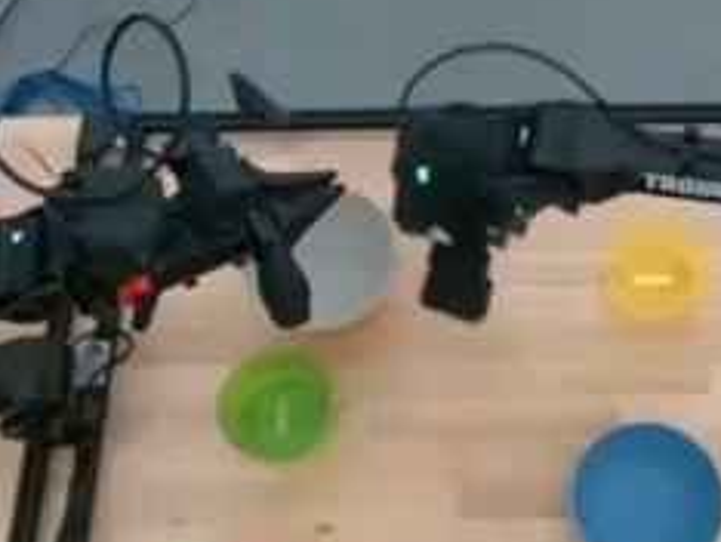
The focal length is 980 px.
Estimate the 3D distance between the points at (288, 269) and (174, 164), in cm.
11.4
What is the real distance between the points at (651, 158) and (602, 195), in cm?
4.7
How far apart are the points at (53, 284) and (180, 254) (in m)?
0.091
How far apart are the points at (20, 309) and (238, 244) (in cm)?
16.0
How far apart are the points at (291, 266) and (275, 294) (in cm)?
2.3
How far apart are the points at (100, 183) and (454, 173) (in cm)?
26.1
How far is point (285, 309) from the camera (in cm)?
73.4
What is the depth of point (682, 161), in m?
0.721
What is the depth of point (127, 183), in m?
0.662
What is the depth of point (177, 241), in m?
0.727
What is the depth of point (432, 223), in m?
0.846
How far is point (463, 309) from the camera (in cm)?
86.1
